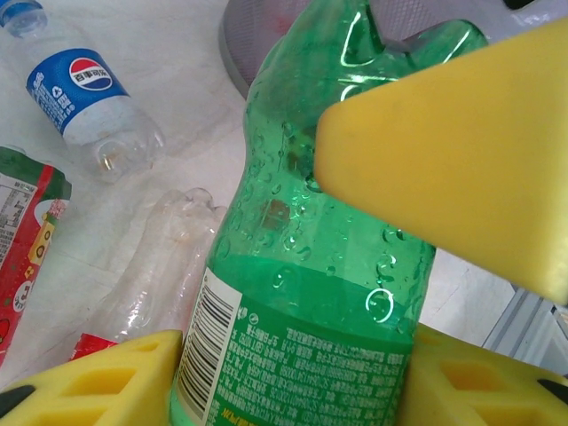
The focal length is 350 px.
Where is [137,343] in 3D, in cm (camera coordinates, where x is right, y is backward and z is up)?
(-3.3, -7.9, -3.0)

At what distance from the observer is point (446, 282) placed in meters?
0.453

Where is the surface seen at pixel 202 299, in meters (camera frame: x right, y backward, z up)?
(-0.017, -0.076, -0.019)

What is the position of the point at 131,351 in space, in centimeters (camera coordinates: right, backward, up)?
(-3.2, -7.5, -3.0)

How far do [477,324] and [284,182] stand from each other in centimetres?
49.0

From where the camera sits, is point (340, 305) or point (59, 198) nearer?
point (340, 305)

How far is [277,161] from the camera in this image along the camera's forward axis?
76mm

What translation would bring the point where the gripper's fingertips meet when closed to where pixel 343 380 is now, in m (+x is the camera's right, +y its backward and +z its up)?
(0.011, 0.028, 0.004)

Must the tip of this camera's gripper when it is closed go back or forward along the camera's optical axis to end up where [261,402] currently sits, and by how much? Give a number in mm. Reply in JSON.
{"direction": "back", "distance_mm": 28}

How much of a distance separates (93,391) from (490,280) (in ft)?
1.845

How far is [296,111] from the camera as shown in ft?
0.244

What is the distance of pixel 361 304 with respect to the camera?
6.6cm

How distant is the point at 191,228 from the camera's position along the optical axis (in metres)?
0.299

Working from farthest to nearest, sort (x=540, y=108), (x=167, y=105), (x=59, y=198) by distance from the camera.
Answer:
(x=167, y=105), (x=59, y=198), (x=540, y=108)

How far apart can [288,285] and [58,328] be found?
0.761ft

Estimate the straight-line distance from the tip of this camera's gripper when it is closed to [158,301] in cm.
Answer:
20.2

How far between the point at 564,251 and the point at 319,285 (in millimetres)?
37

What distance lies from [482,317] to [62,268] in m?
0.495

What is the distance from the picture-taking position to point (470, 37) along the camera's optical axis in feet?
0.225

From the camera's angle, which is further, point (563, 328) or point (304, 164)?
point (563, 328)

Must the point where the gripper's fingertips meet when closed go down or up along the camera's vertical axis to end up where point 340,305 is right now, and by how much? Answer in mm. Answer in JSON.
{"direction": "up", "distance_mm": 18}

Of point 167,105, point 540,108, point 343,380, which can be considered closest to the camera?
point 540,108

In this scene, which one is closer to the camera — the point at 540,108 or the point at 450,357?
the point at 540,108

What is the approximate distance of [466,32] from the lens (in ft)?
0.227

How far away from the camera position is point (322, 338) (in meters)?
0.064

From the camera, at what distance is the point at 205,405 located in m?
0.069
